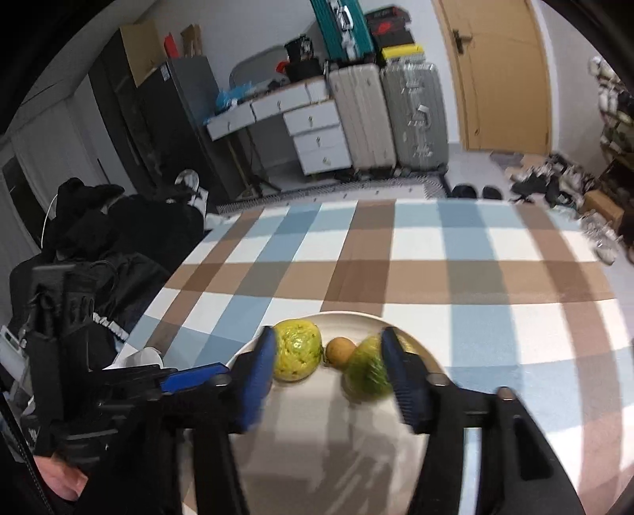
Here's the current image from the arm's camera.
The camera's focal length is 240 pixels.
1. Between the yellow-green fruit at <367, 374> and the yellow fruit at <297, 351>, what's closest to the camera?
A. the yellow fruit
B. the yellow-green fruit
B
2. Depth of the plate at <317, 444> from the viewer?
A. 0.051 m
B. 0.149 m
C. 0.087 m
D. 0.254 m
B
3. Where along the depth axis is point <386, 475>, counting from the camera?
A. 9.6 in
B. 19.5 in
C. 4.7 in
C
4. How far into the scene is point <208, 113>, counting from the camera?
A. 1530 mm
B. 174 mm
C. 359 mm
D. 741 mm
A
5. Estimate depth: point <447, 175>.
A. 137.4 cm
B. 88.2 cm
A
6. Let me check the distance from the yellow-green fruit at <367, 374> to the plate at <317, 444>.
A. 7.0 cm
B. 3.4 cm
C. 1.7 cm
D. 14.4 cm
A
